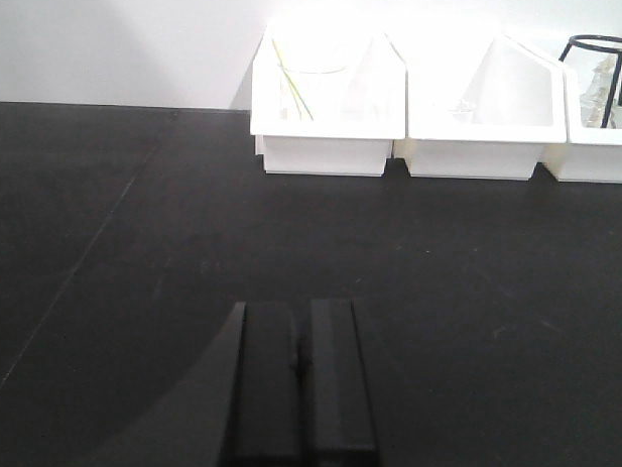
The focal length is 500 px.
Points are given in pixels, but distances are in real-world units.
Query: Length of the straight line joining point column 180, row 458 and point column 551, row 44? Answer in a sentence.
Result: The actual distance between point column 180, row 458 and point column 551, row 44 is close to 0.742 m.
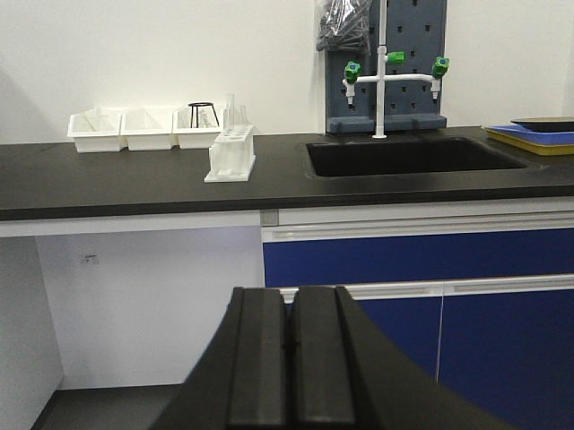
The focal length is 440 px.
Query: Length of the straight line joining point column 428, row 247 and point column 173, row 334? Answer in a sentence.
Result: The actual distance between point column 428, row 247 and point column 173, row 334 is close to 0.830 m.
